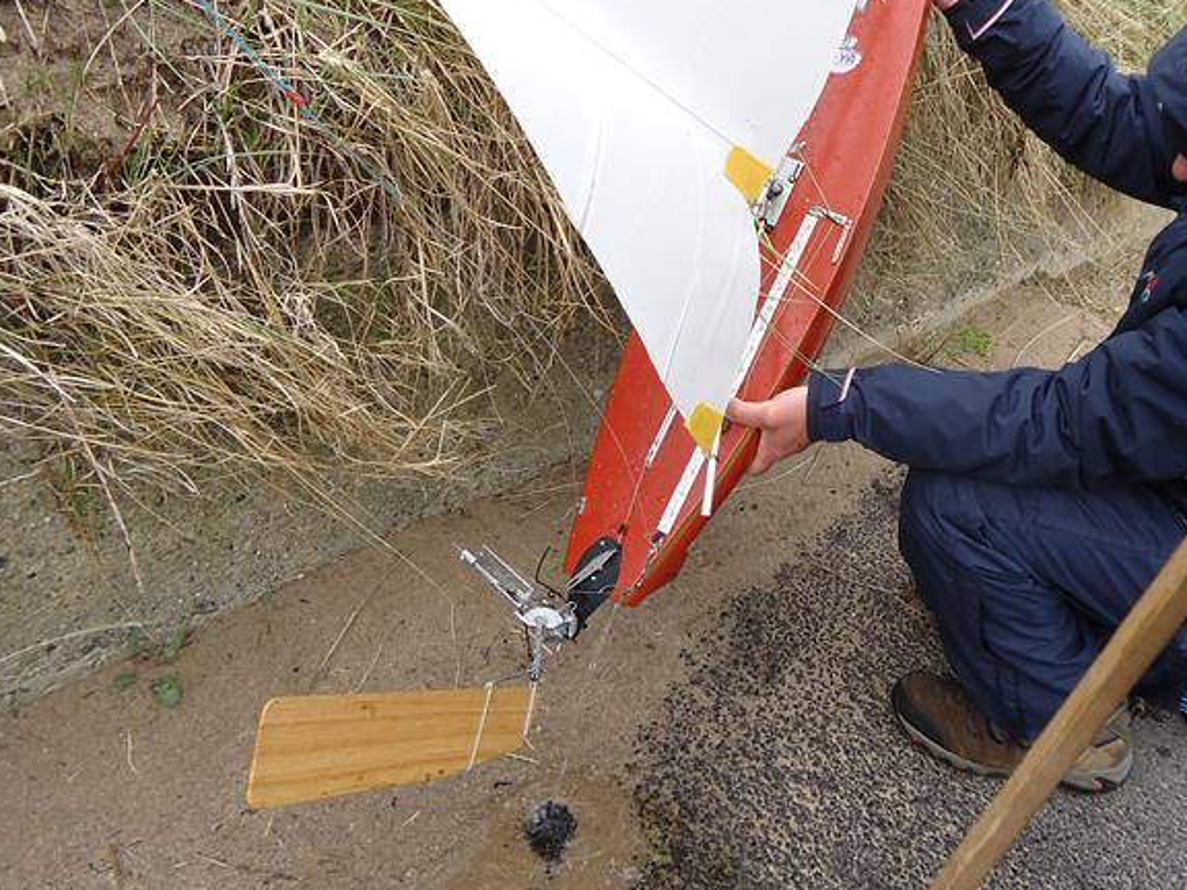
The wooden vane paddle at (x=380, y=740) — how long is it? 0.290 m
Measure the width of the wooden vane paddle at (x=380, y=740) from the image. 0.095 m
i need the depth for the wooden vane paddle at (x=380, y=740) 1.198 m
